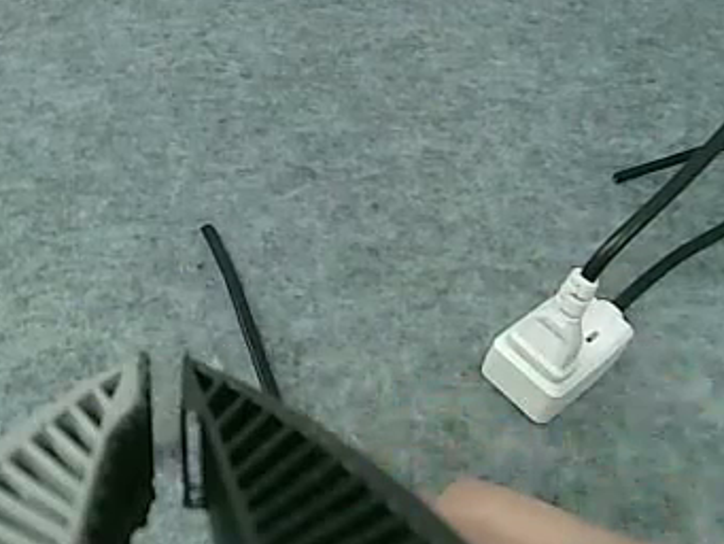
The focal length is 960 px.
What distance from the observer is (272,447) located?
0.355 ft

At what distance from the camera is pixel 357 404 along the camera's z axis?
34.7cm

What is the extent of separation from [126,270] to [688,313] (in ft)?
0.72

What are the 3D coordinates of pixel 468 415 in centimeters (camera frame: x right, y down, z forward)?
(3.7, 5.0, 35.0)

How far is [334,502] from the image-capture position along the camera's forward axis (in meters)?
0.10

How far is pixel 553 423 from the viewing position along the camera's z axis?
0.35 m

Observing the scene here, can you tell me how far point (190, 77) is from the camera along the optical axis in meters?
0.46

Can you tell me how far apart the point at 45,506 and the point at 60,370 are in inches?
10.24

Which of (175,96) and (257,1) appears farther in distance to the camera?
(257,1)

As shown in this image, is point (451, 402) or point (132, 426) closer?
point (132, 426)

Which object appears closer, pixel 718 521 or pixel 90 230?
pixel 718 521

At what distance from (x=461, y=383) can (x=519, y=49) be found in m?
0.21

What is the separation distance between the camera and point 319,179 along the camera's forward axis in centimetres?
41.8

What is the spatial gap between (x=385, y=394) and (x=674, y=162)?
0.18 m

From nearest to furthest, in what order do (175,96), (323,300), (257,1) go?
(323,300) → (175,96) → (257,1)

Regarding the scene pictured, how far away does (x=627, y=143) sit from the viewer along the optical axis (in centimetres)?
45.1

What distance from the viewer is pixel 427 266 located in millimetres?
392

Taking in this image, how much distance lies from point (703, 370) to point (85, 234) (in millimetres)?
243

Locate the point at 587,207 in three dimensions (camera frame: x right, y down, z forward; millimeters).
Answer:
(95, -28, 422)

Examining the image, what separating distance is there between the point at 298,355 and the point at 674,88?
0.800 feet

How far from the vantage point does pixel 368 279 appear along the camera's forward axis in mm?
385

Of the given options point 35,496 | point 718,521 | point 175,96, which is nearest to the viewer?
point 35,496

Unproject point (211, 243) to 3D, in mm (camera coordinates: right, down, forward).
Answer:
(-61, -11, 386)
